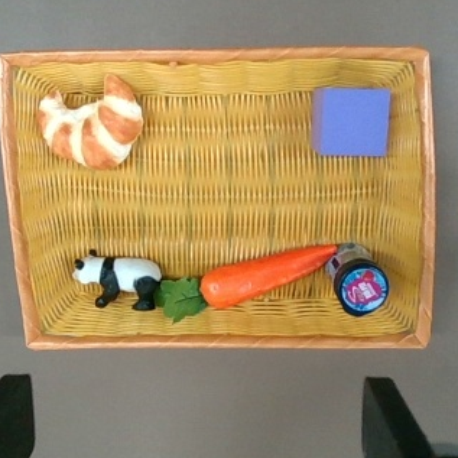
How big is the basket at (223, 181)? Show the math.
True size ≈ 39.8 cm
Opposite edges: (8, 199), (434, 197)
Size in the image = sqrt((434 - 8)^2 + (199 - 197)^2) = 426 px
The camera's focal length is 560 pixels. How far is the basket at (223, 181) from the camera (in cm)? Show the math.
Depth = focal length * true size / size in the image = 560 * 39.8 / 426 = 52.3 cm
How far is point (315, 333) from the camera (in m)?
0.549
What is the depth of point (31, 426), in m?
0.151
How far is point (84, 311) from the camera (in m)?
0.577
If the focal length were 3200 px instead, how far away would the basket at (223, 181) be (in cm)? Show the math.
Depth = focal length * true size / size in the image = 3200 * 39.8 / 426 = 299.0 cm
